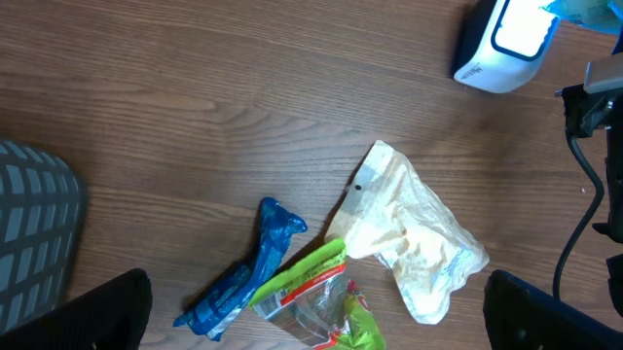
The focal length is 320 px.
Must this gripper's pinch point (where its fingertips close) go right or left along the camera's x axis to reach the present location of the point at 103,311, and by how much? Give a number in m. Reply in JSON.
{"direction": "left", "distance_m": 0.050}

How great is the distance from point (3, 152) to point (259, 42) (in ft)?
0.917

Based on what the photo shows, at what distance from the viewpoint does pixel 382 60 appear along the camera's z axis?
428 mm

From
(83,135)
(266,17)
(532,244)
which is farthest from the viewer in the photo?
(532,244)

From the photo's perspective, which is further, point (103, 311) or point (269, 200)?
point (269, 200)

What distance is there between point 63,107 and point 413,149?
43.2cm

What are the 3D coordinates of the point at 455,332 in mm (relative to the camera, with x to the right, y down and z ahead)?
(197, 218, 435)

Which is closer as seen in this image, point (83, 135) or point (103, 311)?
point (103, 311)

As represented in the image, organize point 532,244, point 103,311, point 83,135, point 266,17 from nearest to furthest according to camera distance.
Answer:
point 103,311 < point 83,135 < point 266,17 < point 532,244

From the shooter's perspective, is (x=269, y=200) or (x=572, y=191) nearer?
(x=269, y=200)

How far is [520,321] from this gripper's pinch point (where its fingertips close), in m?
0.054

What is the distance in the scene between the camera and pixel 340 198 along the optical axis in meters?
0.412

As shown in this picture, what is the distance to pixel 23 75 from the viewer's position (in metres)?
0.353

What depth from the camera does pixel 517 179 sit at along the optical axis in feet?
1.506

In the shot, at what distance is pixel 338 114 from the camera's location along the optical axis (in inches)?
16.36

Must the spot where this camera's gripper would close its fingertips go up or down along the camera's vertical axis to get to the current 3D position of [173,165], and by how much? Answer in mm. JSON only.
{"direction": "up", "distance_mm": 46}

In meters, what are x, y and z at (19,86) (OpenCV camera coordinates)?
(-0.330, -0.102, 0.352)

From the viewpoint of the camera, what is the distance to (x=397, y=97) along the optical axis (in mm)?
430

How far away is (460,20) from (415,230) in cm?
31.2

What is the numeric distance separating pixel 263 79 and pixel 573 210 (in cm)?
49.6

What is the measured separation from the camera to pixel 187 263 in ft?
1.238

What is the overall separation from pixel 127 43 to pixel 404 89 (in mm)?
354

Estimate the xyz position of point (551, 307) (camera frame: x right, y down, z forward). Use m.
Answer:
(0.050, 0.028, 0.066)

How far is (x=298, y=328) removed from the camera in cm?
35.8

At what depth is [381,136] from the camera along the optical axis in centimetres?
42.5

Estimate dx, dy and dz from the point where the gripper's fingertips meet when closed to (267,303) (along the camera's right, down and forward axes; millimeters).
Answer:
(-53, 116, 275)

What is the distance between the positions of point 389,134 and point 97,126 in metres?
0.360
